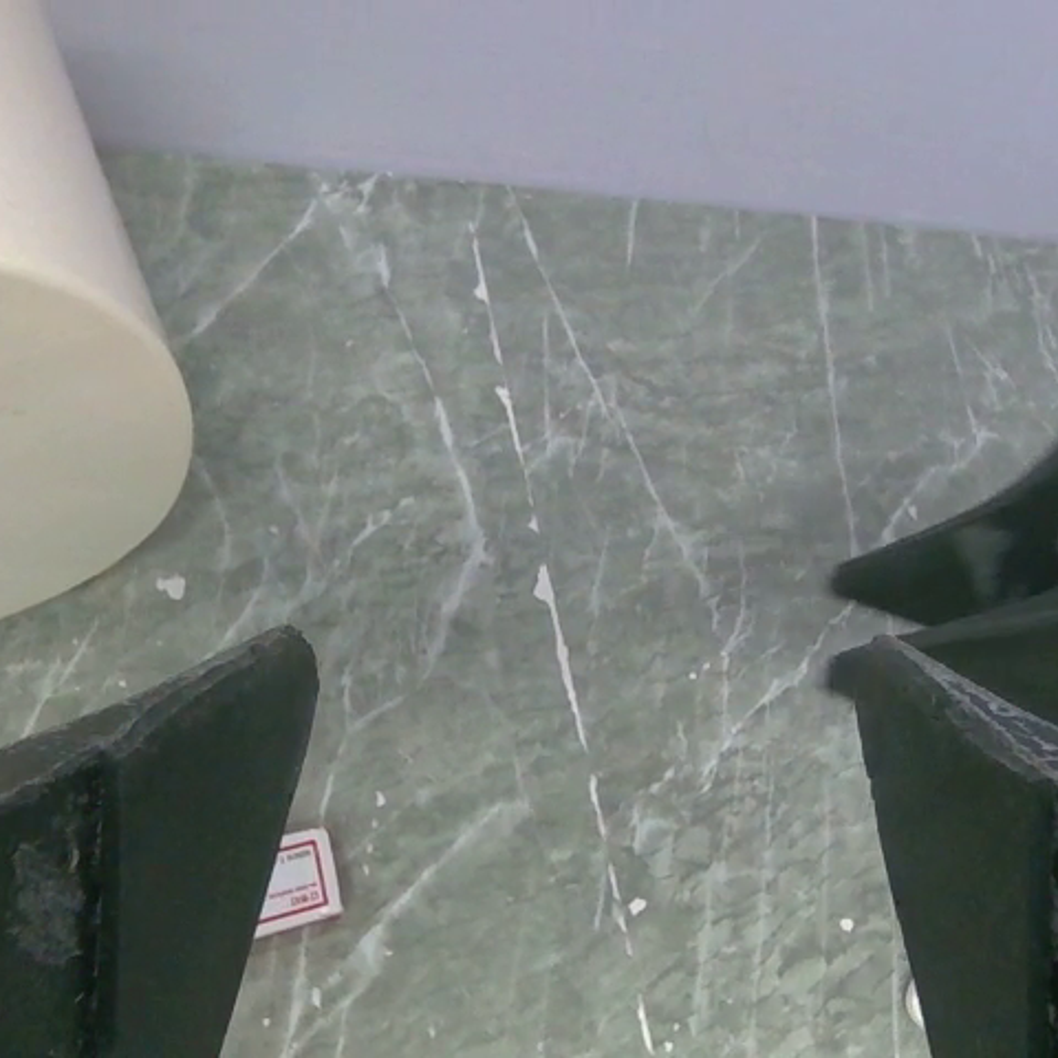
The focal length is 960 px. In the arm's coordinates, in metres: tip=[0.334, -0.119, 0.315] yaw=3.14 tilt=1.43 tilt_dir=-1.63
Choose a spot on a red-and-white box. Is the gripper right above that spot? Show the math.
Red-and-white box: at (307, 893)
Spot straight below the gripper: (349, 923)
Gap right in the image: about -0.020 m
Gap up in the image: about 0.008 m
Image right, in the arm's axes = (cos(yaw), sin(yaw)) = (cos(3.14), sin(3.14)) = (-1.000, 0.002)
Image up, in the arm's axes = (-sin(yaw), cos(yaw)) = (-0.002, -1.000)
Move = gap right * image right + gap up * image up = -0.020 * (-1.000, 0.002) + 0.008 * (-0.002, -1.000) = (0.020, -0.008) m
Goal = tip + move = (0.334, -0.119) + (0.020, -0.008) = (0.354, -0.127) m
Distance to move = sqrt(0.020^2 + (-0.008)^2) = 0.022 m
Lined up (within 0.02 m)? 0.022 >= 0.02, so no
